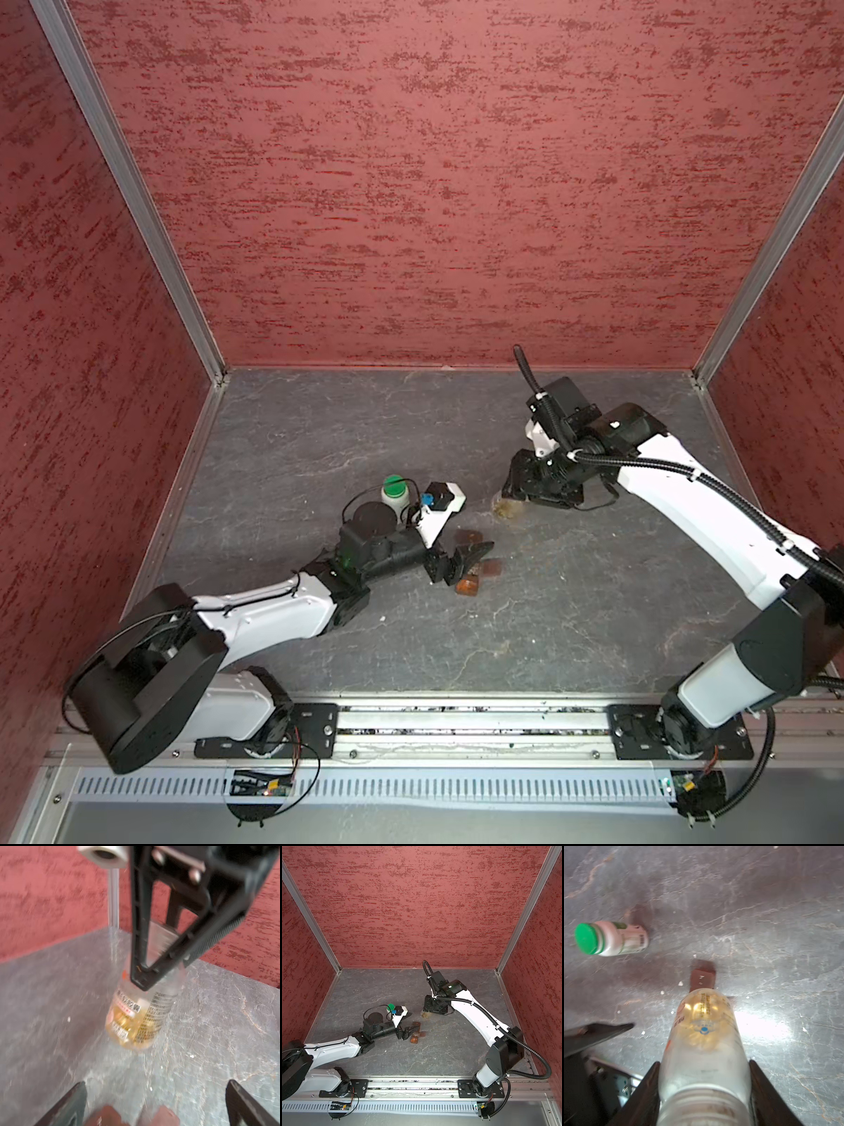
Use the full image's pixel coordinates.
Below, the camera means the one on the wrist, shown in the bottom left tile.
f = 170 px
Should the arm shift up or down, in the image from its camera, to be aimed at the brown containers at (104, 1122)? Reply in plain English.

Pointing the TCP at the brown containers at (104, 1122) means moving it in the image down.

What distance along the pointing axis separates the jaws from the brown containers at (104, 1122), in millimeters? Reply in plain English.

The gripper's remaining advance to be level with the brown containers at (104, 1122) is 54 mm.

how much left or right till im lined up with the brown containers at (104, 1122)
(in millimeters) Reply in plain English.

For the fingers to line up with the brown containers at (104, 1122), the hand should shift 59 mm to the left.

